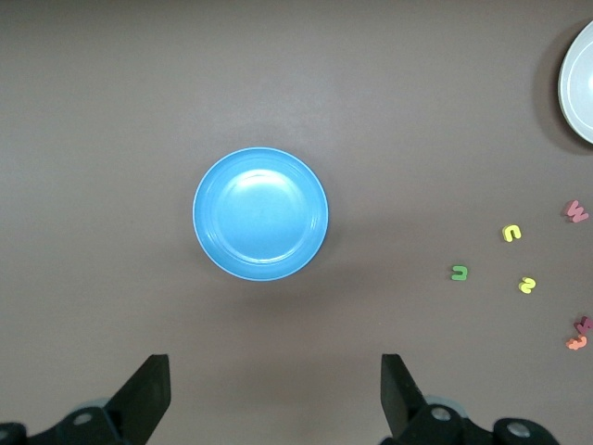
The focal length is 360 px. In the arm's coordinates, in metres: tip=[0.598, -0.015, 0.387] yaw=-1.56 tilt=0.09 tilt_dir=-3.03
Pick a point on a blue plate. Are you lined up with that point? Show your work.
Blue plate: at (260, 203)
Spot straight below the gripper: (290, 221)
Offset right in the image ≈ -0.044 m
Offset up in the image ≈ 0.028 m
Image right, in the arm's axes = (cos(yaw), sin(yaw)) = (cos(-1.56), sin(-1.56)) = (0.011, -1.000)
Image up, in the arm's axes = (-sin(yaw), cos(yaw)) = (1.000, 0.011)
Move = offset right * image right + offset up * image up = -0.044 * (0.011, -1.000) + 0.028 * (1.000, 0.011) = (0.028, 0.044) m
Goal = tip + move = (0.598, -0.015) + (0.028, 0.044) = (0.626, 0.029) m
Distance to move = sqrt(0.028^2 + 0.044^2) = 0.052 m
Lined up (within 0.02 m)? 0.052 >= 0.02, so no
